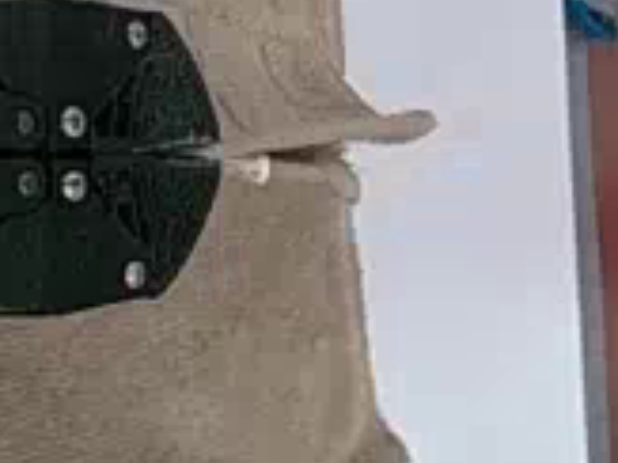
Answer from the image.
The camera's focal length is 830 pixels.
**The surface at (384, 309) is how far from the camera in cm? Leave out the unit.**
35.6

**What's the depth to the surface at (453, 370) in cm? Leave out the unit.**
38.6

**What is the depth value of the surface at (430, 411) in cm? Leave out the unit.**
37.4

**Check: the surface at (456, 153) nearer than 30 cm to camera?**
No.

